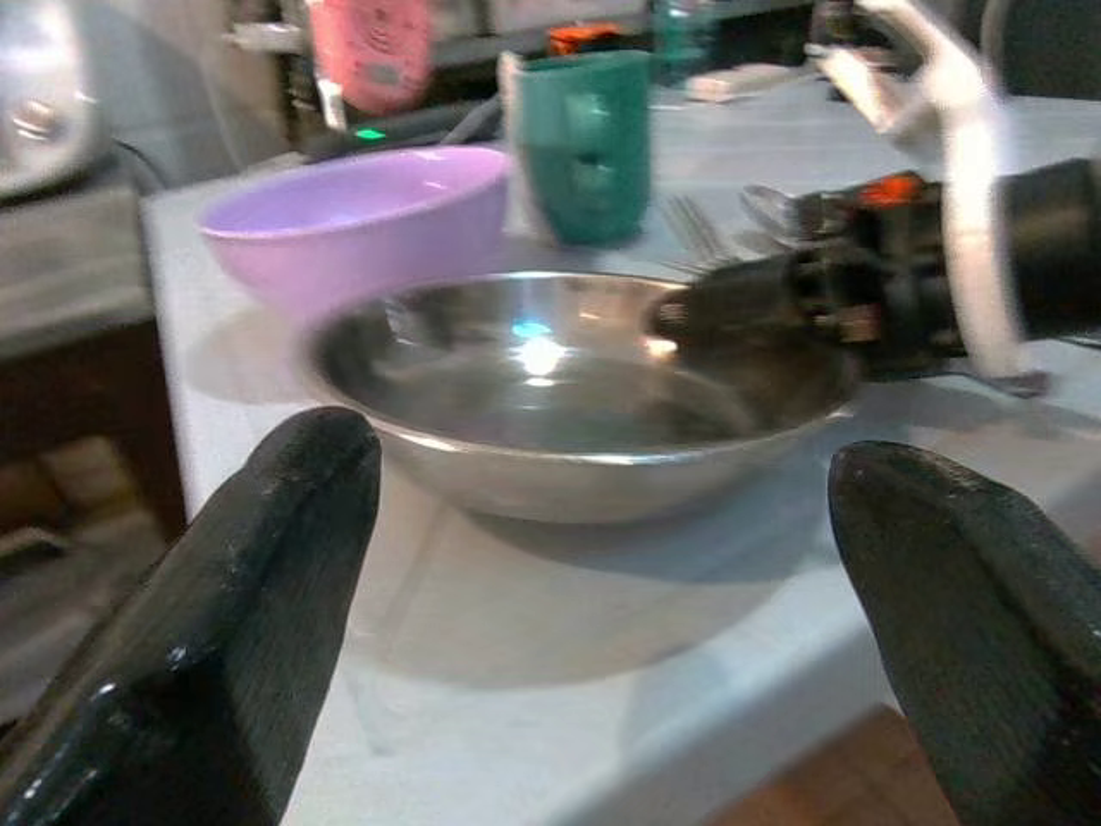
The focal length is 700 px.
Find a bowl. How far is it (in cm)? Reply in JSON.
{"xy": [327, 236], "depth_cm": 26.3}
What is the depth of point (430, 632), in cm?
18.0
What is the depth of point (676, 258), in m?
0.364
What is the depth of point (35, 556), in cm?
88.4
